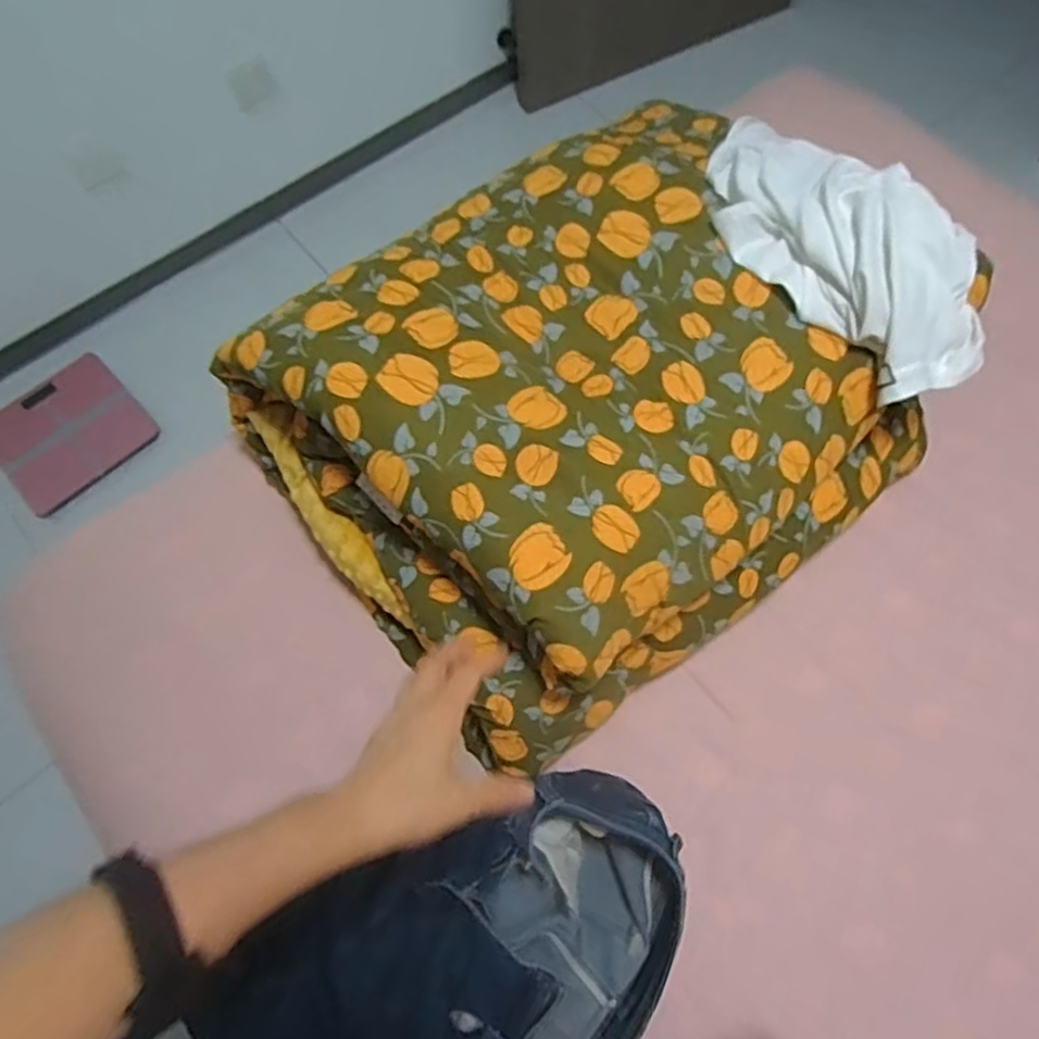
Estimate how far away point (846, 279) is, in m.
0.689
